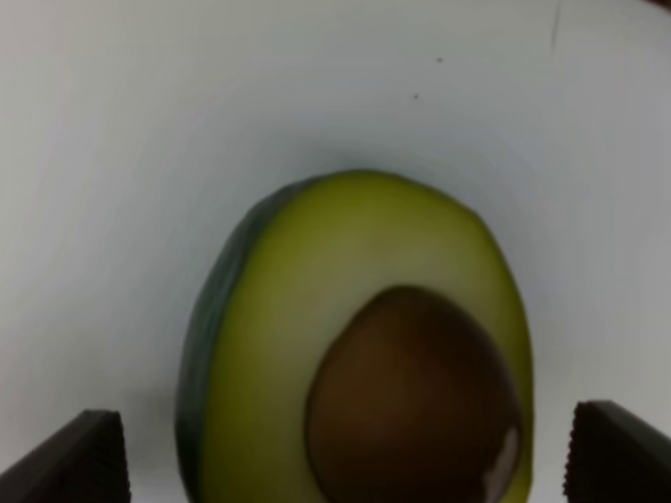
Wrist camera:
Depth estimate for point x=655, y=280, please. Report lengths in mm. 164 millimetres
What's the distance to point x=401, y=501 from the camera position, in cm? 10.2 centimetres
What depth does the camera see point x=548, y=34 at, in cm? 14.9 centimetres
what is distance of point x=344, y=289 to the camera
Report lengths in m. 0.103 metres
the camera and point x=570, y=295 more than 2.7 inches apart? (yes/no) yes
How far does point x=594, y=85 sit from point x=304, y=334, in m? 0.093 metres
